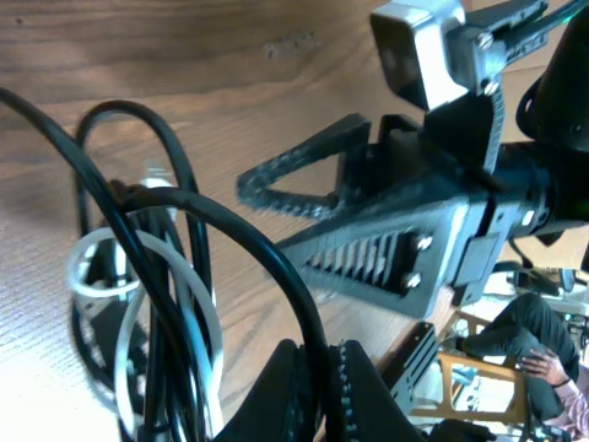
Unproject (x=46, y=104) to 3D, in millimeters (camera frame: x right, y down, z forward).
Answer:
(-149, -70, 249)

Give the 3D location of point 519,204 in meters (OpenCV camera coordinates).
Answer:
(0.113, -0.008, 0.192)

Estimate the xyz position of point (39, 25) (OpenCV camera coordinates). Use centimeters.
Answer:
(-15.0, -11.6, 24.5)

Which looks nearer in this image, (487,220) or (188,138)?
(487,220)

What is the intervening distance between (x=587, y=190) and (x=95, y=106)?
30.2 centimetres

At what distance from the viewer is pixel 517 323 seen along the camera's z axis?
160.5 cm

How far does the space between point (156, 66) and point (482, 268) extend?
0.847ft

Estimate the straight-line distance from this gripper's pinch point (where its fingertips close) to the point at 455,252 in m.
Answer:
0.102

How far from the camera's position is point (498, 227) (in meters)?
0.172

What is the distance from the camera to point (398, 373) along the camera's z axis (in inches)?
21.09

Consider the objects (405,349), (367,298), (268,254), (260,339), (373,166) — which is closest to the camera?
(268,254)

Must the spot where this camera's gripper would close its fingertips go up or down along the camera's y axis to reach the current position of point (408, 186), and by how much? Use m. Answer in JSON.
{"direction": "up", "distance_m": 0.049}

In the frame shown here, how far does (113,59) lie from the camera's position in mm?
275

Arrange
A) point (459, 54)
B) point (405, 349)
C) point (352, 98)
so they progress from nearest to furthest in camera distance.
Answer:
point (459, 54) < point (352, 98) < point (405, 349)

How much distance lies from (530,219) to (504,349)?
170.4cm

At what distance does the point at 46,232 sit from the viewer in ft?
0.831

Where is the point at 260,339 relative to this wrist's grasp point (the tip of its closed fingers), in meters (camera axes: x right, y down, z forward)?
(-0.037, 0.079, 0.289)

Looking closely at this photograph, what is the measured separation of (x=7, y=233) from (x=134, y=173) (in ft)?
0.272

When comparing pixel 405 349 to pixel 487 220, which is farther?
pixel 405 349

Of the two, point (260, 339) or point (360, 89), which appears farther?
point (360, 89)

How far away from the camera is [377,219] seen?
162 mm

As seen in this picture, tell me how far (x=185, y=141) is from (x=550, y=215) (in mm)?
256

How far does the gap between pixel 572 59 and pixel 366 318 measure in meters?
0.389

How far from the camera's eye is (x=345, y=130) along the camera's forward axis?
21.7 centimetres

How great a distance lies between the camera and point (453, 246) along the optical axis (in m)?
0.169

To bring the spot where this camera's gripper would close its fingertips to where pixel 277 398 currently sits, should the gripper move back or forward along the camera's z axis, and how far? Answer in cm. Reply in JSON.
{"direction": "back", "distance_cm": 2.8}

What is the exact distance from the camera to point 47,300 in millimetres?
255
